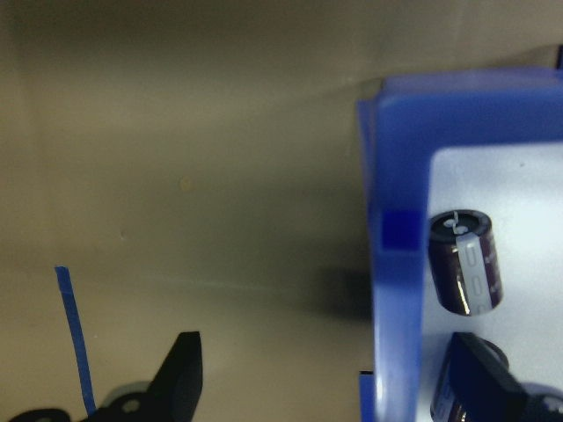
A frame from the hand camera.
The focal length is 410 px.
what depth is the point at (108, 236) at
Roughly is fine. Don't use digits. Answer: Twenty-seven centimetres.
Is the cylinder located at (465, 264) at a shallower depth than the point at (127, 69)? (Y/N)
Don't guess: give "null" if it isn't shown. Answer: Y.
